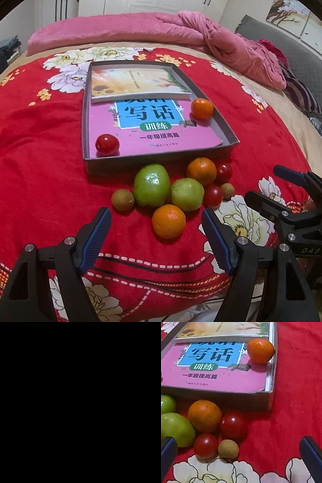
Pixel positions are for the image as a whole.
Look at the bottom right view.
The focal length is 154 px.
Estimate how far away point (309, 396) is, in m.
0.194
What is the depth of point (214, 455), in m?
0.167
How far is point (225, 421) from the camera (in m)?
0.172
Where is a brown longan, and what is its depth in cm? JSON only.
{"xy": [228, 449], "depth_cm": 16.1}
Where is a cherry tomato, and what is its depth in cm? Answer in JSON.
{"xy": [206, 445], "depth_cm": 16.3}
